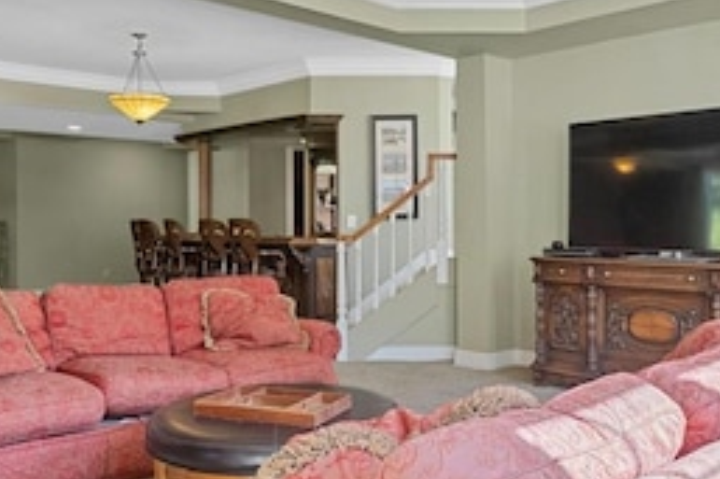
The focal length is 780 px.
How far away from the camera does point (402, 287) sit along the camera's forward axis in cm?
689

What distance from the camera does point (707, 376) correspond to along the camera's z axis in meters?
1.76

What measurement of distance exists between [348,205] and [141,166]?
611 cm

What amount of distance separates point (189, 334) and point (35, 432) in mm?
1140

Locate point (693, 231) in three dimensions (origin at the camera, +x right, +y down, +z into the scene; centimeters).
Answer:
(214, -5, 493)

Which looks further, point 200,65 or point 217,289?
point 200,65

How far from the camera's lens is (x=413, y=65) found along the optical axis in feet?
24.9

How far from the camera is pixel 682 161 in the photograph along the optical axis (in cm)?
502

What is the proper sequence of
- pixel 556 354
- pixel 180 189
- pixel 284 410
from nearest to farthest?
pixel 284 410
pixel 556 354
pixel 180 189

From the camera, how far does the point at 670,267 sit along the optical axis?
4.75 metres

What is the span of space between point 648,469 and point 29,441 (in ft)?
8.61

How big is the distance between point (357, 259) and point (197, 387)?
3.38m

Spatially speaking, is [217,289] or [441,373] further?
[441,373]

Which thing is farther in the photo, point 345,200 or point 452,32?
point 345,200

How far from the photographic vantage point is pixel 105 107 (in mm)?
9088

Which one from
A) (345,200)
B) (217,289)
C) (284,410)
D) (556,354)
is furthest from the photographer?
(345,200)

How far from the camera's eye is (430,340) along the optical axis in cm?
673

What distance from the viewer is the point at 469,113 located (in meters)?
6.32

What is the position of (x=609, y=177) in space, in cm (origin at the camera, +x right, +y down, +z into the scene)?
(175, -43, 539)

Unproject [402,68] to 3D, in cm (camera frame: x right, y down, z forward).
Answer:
(43, -167, 764)

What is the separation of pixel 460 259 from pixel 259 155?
5.66m

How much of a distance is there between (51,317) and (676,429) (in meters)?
3.28

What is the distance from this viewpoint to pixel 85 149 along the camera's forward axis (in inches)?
482
